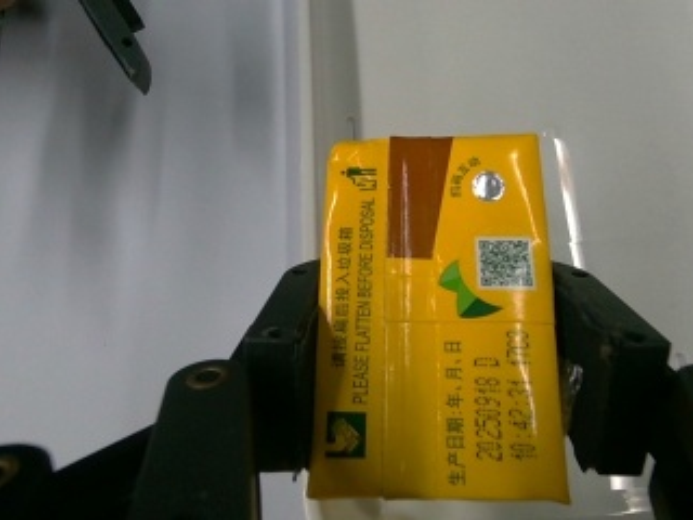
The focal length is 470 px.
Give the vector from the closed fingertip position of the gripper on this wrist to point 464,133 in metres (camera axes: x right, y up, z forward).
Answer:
(0.035, 0.064, 0.098)

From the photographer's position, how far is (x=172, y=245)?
0.220 metres

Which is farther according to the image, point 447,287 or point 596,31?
point 596,31

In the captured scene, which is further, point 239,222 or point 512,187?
point 239,222

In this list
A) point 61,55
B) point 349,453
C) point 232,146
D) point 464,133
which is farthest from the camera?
point 61,55

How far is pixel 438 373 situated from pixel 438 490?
18mm

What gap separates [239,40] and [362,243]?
0.203 metres

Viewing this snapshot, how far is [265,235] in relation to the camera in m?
0.215

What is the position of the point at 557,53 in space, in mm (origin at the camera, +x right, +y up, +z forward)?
(100, 98, 213)

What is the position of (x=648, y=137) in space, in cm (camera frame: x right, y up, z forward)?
(13.4, 5.4, 19.6)

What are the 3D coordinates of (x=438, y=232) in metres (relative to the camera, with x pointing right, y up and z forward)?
(0.017, 0.005, 0.085)

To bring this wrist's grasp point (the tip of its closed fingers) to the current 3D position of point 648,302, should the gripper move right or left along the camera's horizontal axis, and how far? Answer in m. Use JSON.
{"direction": "right", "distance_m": 0.102}

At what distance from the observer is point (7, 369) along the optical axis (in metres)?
0.214

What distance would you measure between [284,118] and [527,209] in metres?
0.168

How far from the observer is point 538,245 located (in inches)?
3.24

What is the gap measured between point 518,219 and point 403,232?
21 millimetres

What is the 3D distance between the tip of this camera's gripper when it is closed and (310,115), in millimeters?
97

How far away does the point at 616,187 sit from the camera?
0.193 meters

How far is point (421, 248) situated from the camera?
8.4cm

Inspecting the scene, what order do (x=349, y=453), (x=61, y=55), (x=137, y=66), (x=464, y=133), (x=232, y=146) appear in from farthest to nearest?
(x=61, y=55) → (x=232, y=146) → (x=464, y=133) → (x=137, y=66) → (x=349, y=453)

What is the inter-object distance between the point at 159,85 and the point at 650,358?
250 millimetres

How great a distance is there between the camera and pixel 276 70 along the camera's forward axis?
0.779ft

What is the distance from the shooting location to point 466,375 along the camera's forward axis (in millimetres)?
77

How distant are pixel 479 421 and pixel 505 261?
0.092 ft

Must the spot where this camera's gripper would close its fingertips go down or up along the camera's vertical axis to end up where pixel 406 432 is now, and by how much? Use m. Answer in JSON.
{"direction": "down", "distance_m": 0.021}

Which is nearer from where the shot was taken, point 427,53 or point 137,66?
point 137,66

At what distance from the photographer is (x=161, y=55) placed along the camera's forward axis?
9.89 inches
